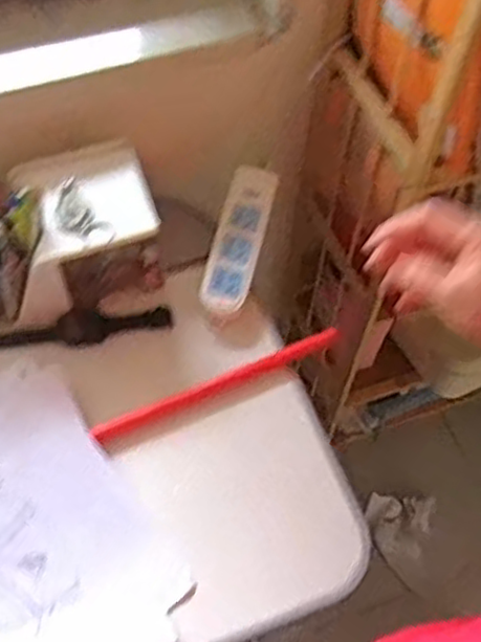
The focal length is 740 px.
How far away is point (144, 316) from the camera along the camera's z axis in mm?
811

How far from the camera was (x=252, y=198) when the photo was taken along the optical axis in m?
0.838

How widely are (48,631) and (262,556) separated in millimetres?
204

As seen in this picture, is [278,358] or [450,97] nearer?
[450,97]

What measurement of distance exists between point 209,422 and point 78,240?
0.748ft

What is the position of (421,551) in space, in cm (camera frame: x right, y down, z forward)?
(32.3, 41.1, 134.8)

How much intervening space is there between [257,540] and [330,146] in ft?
1.605

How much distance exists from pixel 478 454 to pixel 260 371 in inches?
29.85

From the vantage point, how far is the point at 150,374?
79.8 centimetres

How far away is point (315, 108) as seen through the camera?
89.1cm

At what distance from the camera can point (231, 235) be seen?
32.06 inches

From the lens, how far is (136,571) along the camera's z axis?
69.4 cm

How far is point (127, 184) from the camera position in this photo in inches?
29.82

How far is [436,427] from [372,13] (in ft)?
2.811

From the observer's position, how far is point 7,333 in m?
0.806

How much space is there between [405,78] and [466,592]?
94.4 cm

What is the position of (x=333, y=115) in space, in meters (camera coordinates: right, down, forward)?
(0.113, -0.249, 0.890)

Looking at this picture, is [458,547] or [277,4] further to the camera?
[458,547]

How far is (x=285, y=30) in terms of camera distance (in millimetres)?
831

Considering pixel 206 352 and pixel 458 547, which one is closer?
pixel 206 352

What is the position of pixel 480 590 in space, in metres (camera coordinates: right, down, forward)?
(0.419, 0.469, 1.324)

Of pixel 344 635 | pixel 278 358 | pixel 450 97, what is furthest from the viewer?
pixel 344 635

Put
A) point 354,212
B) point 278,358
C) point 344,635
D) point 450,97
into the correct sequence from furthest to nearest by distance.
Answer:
1. point 344,635
2. point 354,212
3. point 278,358
4. point 450,97
